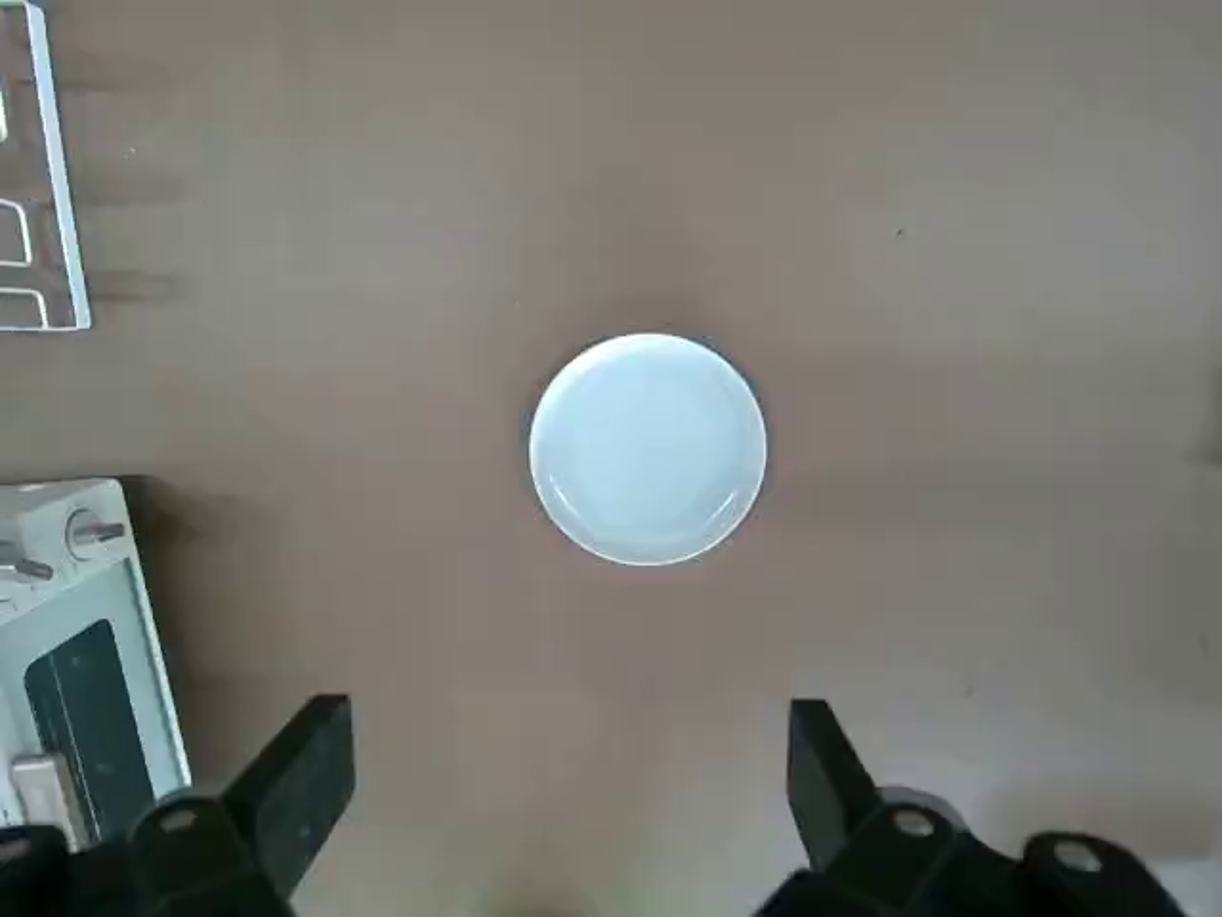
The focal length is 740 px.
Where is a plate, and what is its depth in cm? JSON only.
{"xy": [646, 428], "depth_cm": 59.4}
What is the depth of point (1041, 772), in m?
0.672
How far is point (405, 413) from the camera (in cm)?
59.7
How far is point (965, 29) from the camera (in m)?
0.535
